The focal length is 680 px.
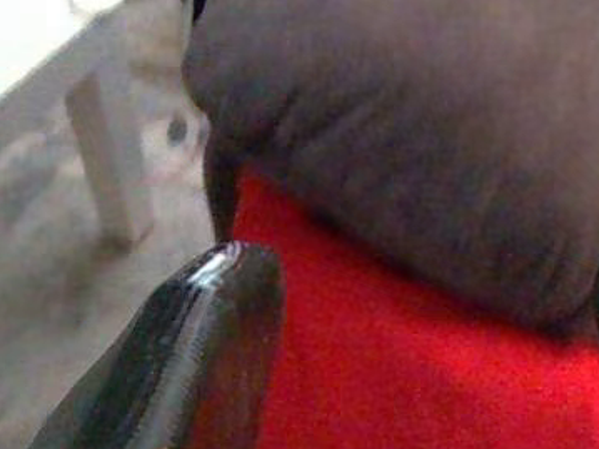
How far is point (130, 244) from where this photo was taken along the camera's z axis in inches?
36.55

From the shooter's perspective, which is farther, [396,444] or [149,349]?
[396,444]

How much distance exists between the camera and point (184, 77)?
0.318m

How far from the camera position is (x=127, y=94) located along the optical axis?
744 millimetres

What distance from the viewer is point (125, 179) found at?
83.0 centimetres

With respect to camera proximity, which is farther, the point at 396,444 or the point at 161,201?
the point at 161,201

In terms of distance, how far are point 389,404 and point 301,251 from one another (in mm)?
84

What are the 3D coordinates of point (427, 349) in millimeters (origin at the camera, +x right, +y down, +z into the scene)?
(59, 57, 306)

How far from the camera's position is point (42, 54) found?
1.975 ft

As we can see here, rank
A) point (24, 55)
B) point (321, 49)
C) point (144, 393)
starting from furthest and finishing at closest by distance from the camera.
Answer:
point (24, 55)
point (321, 49)
point (144, 393)

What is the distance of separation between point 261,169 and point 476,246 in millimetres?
104

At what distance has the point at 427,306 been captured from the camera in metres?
0.315

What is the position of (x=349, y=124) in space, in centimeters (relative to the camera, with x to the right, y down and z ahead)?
(2.1, -4.1, 28.2)

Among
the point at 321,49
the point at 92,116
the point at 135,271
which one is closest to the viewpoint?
the point at 321,49

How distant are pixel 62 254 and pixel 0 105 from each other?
0.381 meters

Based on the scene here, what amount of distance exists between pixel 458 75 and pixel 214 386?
23.3 centimetres

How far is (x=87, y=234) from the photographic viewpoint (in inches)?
36.85

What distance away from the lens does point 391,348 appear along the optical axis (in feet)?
1.013

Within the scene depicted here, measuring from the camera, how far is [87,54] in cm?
64.7

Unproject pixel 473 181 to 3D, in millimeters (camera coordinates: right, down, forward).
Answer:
(73, -18, 279)

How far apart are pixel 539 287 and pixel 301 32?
0.499 feet

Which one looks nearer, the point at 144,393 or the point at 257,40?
the point at 144,393

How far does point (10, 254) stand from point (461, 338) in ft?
2.451
